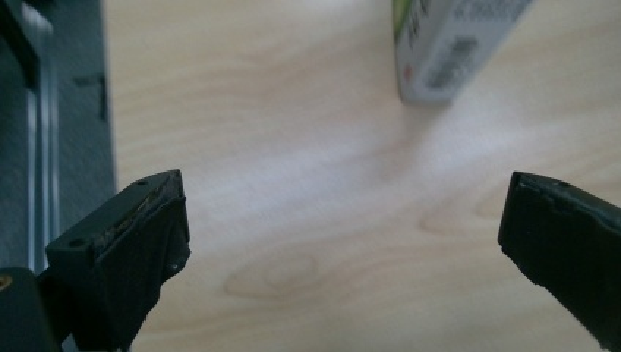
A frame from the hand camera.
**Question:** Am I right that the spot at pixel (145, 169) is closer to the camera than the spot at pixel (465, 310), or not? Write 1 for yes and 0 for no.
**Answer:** 0

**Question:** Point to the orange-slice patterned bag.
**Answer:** I can't see the orange-slice patterned bag here.

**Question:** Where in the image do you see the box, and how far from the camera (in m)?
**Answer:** (454, 44), 0.129 meters

